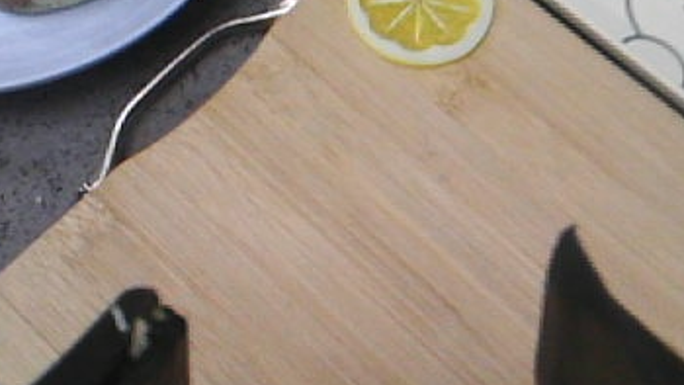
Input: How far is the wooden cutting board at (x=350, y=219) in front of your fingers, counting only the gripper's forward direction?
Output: 0.206m
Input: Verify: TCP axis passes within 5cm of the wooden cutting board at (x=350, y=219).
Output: Nope
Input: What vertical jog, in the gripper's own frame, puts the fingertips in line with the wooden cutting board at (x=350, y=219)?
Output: Down: 0.093m
